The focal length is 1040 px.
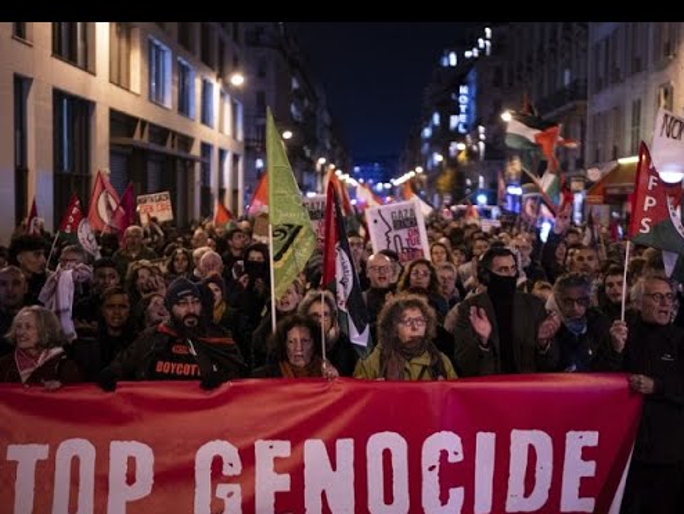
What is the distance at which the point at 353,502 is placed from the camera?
18.3ft

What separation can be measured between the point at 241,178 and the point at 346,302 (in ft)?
160

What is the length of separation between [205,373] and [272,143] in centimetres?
153

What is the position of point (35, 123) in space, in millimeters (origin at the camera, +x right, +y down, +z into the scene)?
(-6043, -2619, 20721)

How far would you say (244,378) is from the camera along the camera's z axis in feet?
19.1

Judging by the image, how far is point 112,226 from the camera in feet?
45.7

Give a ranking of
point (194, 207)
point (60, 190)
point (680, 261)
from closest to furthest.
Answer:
1. point (680, 261)
2. point (60, 190)
3. point (194, 207)

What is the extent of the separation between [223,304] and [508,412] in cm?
338

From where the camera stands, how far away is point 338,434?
564cm

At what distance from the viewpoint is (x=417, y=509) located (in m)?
5.56

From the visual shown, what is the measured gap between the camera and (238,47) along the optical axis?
51598mm

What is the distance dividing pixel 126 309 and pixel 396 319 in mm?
2317

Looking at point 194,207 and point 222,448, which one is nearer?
point 222,448

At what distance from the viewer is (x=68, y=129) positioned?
24.0 m

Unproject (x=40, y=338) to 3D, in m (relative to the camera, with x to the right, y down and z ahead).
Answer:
(-1.67, 0.45, 5.81)

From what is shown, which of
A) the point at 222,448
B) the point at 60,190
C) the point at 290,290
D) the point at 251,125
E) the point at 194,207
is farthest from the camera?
the point at 251,125

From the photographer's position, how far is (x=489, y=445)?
5.64m

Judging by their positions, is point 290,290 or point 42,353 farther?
point 290,290

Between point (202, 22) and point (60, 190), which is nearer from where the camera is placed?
point (60, 190)

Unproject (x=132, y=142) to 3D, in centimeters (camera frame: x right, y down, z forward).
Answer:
(-566, -310, 2830)

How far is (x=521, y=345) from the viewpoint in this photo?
6952 mm

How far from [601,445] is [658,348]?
2.07 feet

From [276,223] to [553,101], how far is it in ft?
167
